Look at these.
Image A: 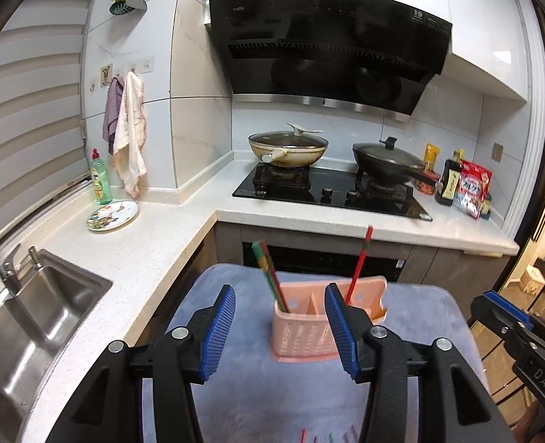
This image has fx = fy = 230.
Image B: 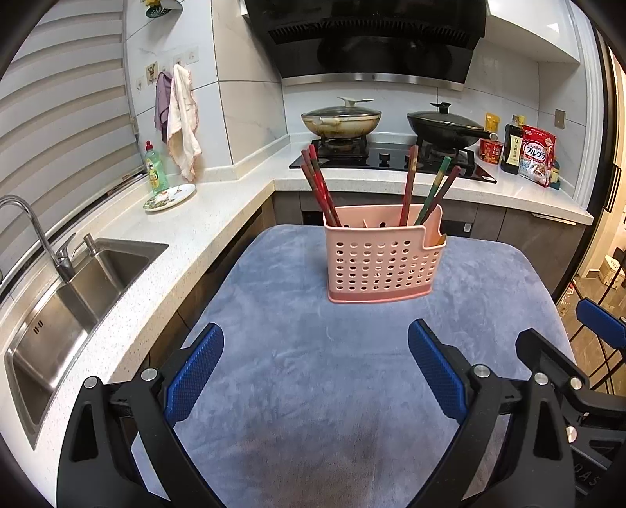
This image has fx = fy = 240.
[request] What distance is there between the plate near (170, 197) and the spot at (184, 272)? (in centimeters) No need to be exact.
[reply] 47
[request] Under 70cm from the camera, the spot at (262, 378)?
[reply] yes
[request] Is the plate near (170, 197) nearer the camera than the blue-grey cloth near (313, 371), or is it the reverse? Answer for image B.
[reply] blue-grey cloth
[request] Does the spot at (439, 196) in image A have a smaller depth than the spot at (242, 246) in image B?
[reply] no
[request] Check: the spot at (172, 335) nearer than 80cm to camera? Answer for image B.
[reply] yes
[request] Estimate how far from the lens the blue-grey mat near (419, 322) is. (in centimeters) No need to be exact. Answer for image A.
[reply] 42
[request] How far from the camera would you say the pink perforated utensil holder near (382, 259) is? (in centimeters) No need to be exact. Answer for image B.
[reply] 34
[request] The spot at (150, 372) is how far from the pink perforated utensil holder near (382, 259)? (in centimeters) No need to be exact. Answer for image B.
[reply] 32
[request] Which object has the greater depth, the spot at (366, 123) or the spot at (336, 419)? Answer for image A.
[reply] spot at (366, 123)
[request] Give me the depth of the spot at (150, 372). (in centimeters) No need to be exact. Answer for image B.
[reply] 7
